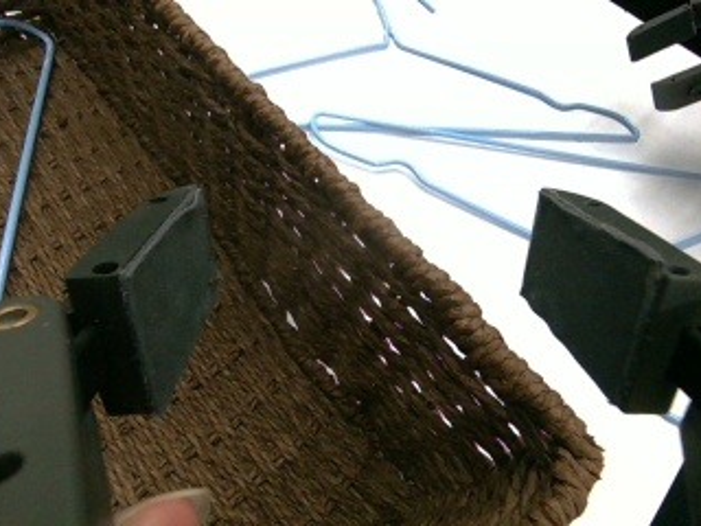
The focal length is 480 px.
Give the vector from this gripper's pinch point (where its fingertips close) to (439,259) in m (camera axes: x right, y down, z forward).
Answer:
(0.051, 0.003, 0.182)

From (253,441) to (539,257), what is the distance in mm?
154

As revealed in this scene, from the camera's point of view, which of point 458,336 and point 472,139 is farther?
point 472,139

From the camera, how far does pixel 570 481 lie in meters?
0.109

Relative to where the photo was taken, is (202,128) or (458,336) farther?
(202,128)

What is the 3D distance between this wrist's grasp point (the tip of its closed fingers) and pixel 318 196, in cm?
5.1

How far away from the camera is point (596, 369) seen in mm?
91

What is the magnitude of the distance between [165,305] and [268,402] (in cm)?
14.6

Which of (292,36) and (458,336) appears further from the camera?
(292,36)

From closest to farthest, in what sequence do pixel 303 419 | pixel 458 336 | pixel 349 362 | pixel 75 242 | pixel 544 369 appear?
pixel 458 336 < pixel 349 362 < pixel 303 419 < pixel 75 242 < pixel 544 369

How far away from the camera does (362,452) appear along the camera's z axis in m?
0.216

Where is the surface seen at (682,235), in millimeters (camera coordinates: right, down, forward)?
(243, -20, 349)

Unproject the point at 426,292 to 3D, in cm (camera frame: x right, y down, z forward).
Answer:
(2.1, 0.8, 13.4)

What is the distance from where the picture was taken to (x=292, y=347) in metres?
0.232

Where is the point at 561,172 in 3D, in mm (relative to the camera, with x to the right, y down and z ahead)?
(158, -68, 357)

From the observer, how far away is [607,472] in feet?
0.791

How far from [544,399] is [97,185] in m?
0.249

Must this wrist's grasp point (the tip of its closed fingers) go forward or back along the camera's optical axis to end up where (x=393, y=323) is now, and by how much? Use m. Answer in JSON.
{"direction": "forward", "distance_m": 0.048}

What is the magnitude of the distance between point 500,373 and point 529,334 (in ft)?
0.543

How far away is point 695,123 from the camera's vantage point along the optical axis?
430 millimetres

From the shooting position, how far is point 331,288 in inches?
7.05

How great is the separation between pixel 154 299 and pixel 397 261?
0.243 feet

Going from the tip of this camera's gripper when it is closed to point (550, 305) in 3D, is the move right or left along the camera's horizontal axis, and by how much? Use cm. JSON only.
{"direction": "right", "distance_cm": 4.1}

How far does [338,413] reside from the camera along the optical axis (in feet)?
0.734

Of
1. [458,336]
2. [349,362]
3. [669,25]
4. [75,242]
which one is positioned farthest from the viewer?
[669,25]

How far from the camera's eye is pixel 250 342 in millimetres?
232

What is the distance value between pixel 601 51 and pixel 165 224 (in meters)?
0.509
